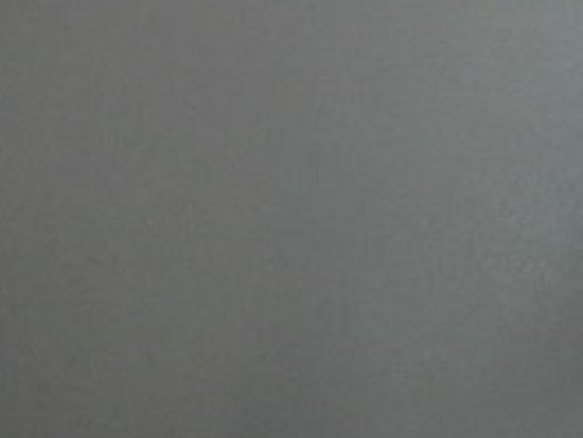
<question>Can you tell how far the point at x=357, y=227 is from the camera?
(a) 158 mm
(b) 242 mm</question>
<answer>b</answer>
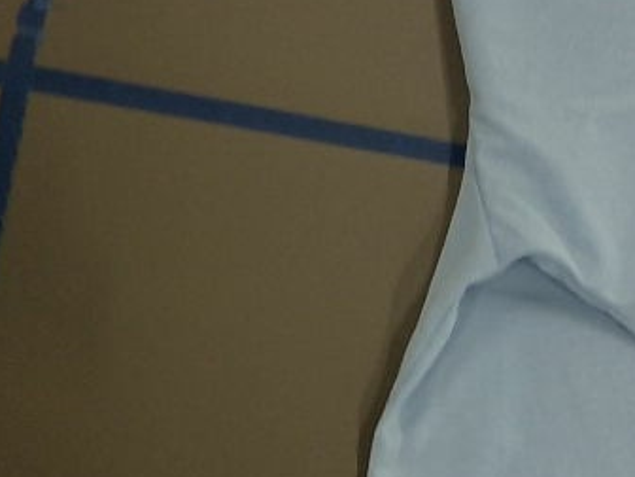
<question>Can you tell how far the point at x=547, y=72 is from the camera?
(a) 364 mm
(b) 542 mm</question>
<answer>a</answer>
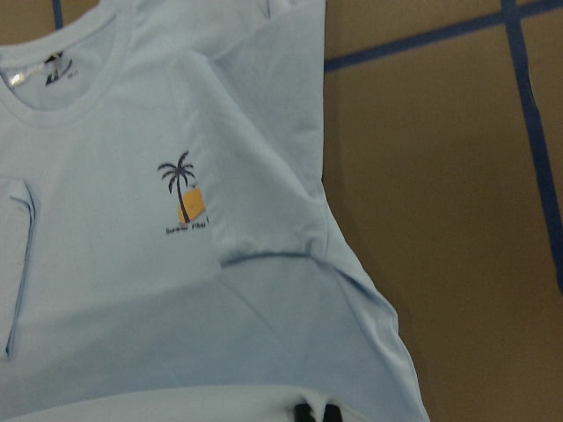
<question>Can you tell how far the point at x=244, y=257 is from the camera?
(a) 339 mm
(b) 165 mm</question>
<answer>a</answer>
